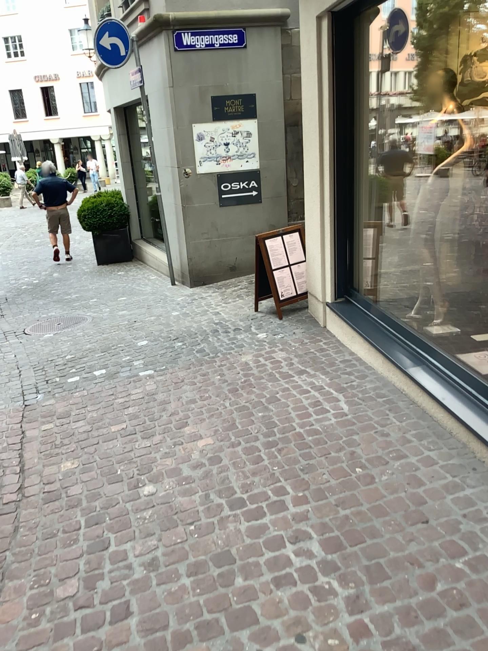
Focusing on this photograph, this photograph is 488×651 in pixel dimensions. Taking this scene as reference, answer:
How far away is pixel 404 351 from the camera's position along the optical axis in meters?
3.53

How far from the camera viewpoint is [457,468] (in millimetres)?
2596

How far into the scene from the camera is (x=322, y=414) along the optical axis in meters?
3.29

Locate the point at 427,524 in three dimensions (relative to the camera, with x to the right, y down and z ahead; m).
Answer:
(0.77, 0.86, 2.25)

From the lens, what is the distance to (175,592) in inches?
80.4

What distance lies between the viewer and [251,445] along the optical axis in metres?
3.05

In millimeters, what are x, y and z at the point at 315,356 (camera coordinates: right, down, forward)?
(575, 300, 4293)

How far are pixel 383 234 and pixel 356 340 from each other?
99 cm

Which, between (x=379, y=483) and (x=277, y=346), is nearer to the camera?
(x=379, y=483)

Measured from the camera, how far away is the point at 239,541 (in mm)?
2270

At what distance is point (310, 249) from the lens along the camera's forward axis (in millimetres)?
4773

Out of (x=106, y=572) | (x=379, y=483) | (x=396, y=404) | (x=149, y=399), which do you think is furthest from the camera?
(x=149, y=399)

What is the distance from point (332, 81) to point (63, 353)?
3288 millimetres

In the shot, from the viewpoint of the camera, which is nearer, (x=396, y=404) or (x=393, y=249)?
(x=396, y=404)

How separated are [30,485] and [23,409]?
1154 mm

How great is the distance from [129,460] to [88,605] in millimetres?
1048

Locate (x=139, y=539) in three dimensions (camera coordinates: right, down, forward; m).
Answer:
(-0.45, 0.97, 2.36)

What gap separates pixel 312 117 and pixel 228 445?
2.74 meters

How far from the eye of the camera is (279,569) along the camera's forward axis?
2090 mm

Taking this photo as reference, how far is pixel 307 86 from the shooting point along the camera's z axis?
170 inches

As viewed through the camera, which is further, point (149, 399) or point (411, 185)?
point (411, 185)

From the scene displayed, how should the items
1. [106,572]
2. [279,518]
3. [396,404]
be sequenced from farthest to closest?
[396,404] → [279,518] → [106,572]

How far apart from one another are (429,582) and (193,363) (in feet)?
9.09
